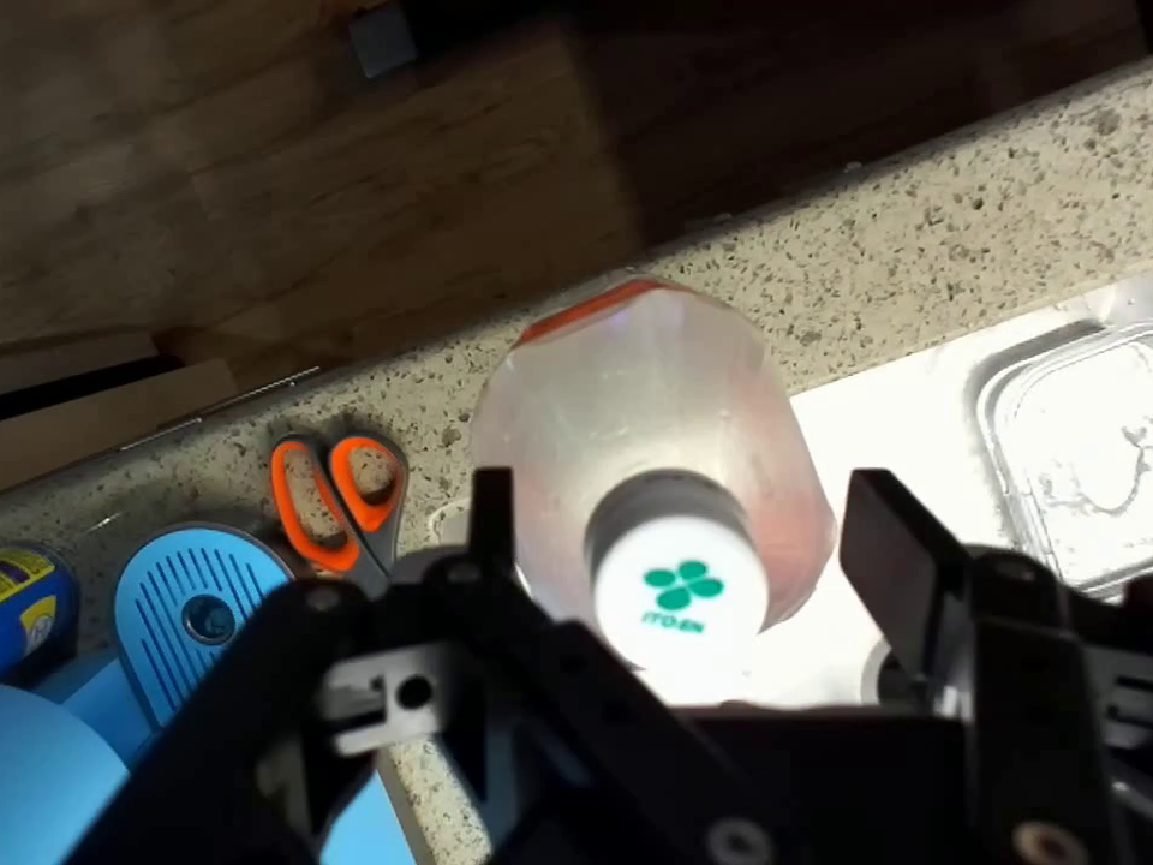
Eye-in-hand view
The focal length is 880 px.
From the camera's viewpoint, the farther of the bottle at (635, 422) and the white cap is the bottle.
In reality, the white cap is 27mm wide.
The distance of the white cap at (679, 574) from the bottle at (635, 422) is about 45mm.
